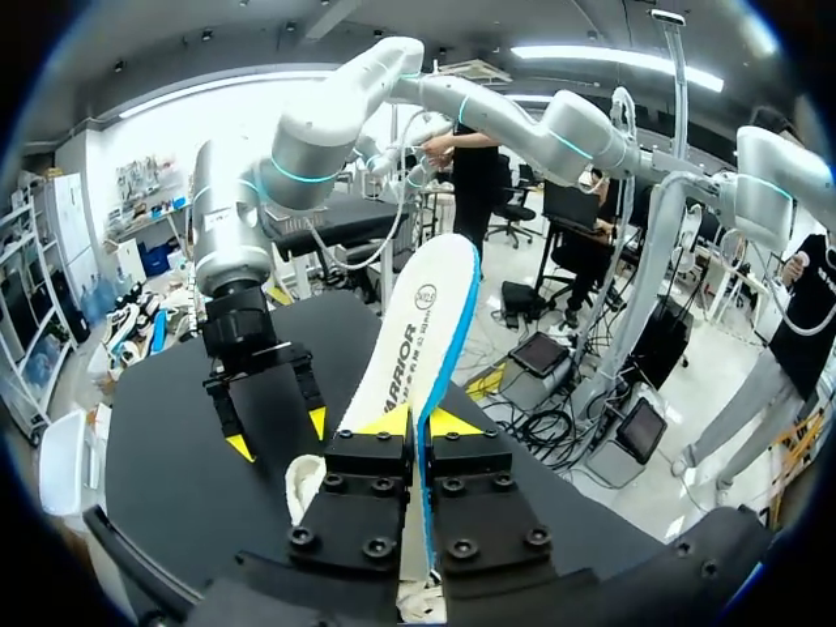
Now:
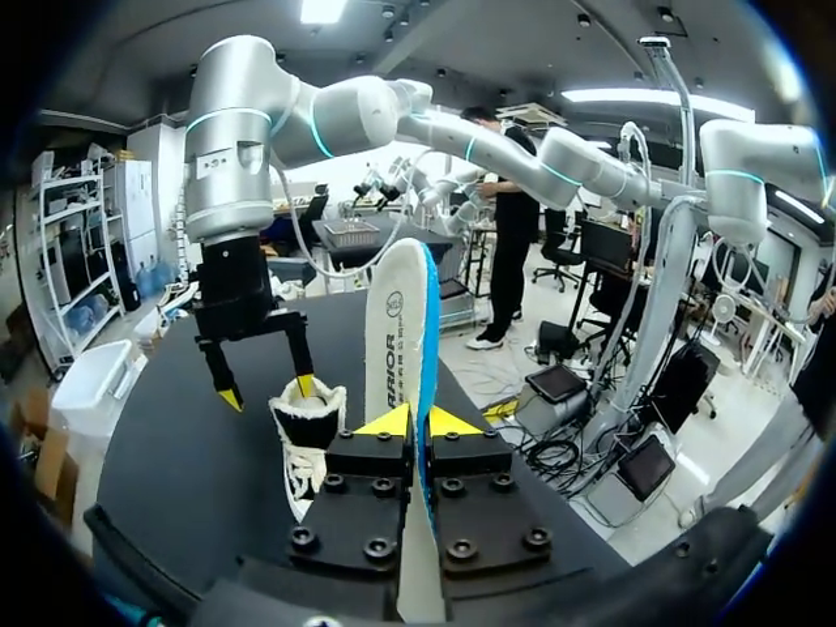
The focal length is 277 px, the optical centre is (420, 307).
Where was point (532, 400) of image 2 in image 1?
[519, 376]
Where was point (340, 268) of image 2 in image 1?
[289, 257]
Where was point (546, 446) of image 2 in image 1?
[536, 417]
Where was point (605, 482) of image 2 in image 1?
[604, 450]
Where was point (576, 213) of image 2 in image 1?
[520, 166]
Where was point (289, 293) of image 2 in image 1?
hidden
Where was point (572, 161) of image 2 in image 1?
[585, 130]
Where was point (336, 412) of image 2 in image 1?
hidden
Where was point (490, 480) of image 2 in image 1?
on the gripper
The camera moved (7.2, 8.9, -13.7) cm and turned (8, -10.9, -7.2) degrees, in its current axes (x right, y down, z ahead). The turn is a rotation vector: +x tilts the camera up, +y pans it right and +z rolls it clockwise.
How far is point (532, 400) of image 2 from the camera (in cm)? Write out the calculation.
In image 1: (519, 376)
Lens distortion: too large to triangulate
Estimated depth ≈ 106.4 cm
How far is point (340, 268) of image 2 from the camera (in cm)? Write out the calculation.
In image 1: (289, 257)
Lens distortion: too large to triangulate
Estimated depth ≈ 144.4 cm
